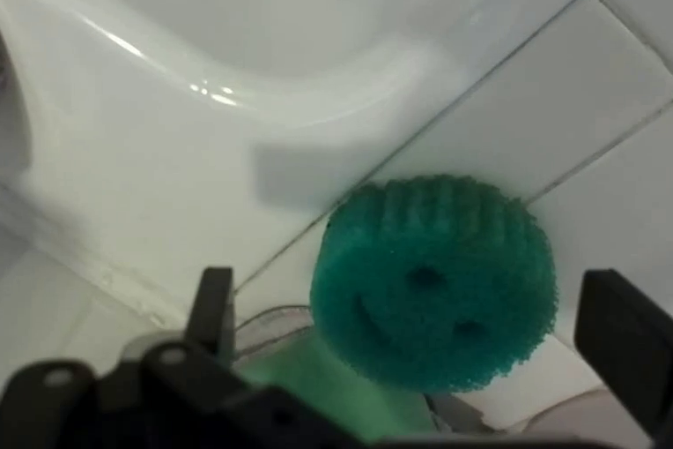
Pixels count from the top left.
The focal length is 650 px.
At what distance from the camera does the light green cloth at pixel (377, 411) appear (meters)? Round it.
It's 0.31 meters away.
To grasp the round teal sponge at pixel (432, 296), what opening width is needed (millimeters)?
About 94 millimeters.
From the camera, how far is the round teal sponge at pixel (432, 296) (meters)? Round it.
Somewhere near 0.25 meters.
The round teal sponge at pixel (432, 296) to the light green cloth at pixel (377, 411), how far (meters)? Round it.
Around 0.09 meters, point to point.
